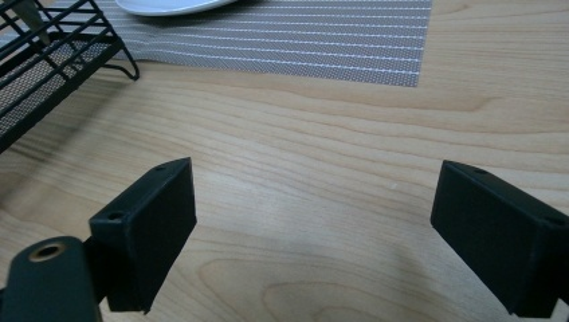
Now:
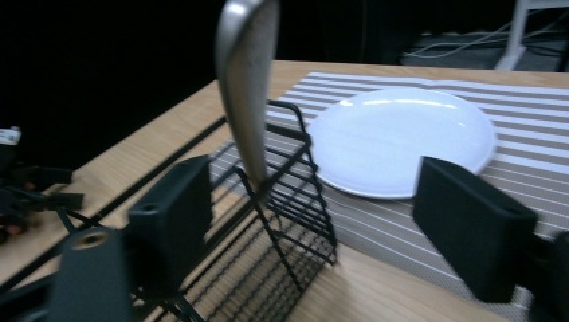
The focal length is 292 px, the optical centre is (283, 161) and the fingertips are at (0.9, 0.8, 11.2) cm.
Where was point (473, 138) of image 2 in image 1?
out of view
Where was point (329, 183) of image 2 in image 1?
[129, 10]
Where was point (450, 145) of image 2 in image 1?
out of view
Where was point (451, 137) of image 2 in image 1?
out of view
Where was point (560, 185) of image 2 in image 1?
out of view
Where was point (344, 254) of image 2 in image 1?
[148, 70]
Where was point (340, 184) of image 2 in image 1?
[139, 9]
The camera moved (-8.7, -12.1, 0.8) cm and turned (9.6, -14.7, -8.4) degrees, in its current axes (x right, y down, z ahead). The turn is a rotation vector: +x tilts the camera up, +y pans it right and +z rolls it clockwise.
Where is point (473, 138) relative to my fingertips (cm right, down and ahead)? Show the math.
Same point in image 1: out of view, so can't triangulate
Depth ≈ 29.5 cm
Right of the camera ≈ 19.4 cm
Down from the camera ≈ -2.3 cm
Offset = (right, down, depth) - fingertips = (19.4, -2.3, 29.5) - (0.9, 0.8, 11.2) = (18.5, -3.1, 18.3) cm
Between the fingers? no
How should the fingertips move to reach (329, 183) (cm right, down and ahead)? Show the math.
Same point in image 1: (129, 10)
Lens distortion: small
Corrected for the turn = (129, 10) rotated by (-9.6, 14.7, 8.4) degrees = (238, 64)
Disparity in y = 64 - 183 = -119 px
Pixels from centre = 64 - 161 = -97 px
Depth = (focal length × move down - pixels from centre × move ahead) / disparity = (292 × (-12.1) - (-97) × 0.8) / (-119) = (-3533.2 - (-77.6)) / (-119) = -3455.6 / (-119) = 29.0 cm
Right of the camera = (x - centre x) × depth / focal length = (329 - 283) × 29.0 / 292 = 4.6 cm
Down from the camera = (y - centre y) × depth / focal length = (183 - 161) × 29.0 / 292 = 2.2 cm
Offset = (right, down, depth) - fingertips = (4.6, 2.2, 29.0) - (0.9, 0.8, 11.2) = (3.7, 1.4, 17.8) cm
Between the fingers? no
